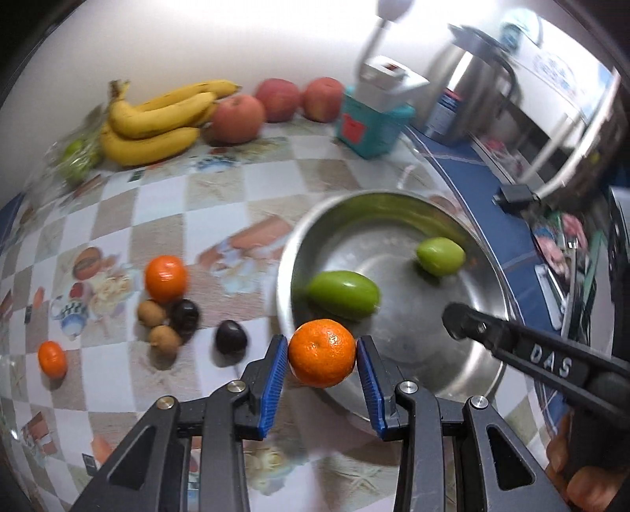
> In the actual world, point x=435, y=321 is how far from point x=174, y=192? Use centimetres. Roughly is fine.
31 cm
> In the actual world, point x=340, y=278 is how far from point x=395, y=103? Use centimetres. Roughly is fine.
22 cm
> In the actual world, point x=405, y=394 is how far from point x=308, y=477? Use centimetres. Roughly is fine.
14 cm
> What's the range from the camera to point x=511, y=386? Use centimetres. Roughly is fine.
19 cm
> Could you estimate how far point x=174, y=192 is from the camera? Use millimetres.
227 mm
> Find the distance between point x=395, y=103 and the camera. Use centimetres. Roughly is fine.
22 cm
